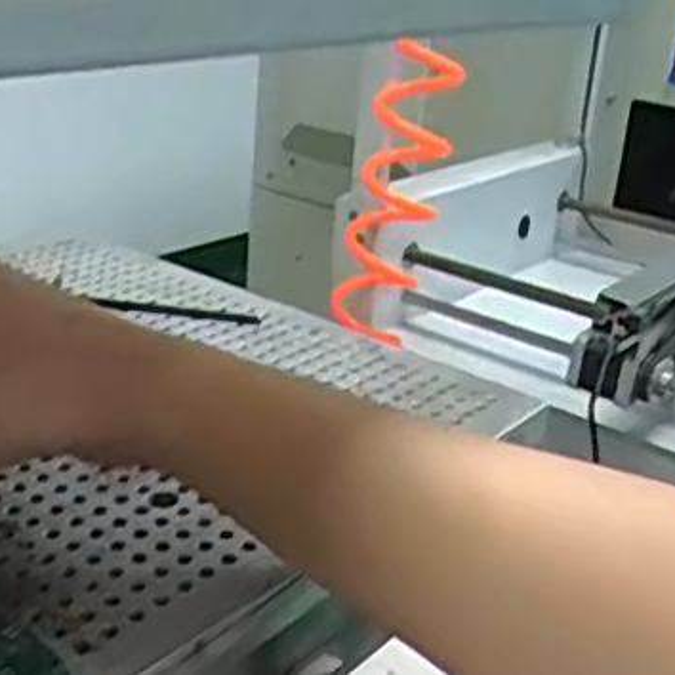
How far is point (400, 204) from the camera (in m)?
0.85
